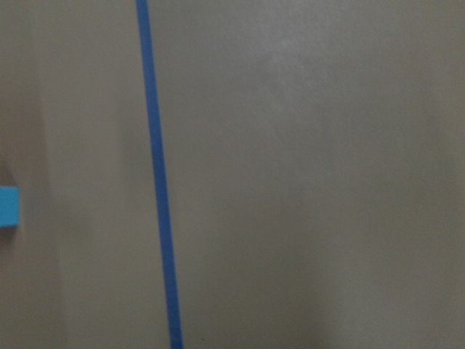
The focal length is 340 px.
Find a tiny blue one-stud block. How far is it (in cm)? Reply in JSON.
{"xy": [9, 193], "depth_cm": 27.2}
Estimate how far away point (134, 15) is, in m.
0.272
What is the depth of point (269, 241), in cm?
24.6
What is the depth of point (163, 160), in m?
0.261
